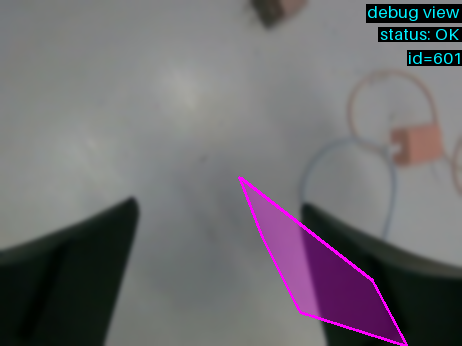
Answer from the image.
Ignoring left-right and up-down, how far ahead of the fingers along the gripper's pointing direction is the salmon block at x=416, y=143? About 0.143 m
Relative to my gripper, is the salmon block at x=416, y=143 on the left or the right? Right
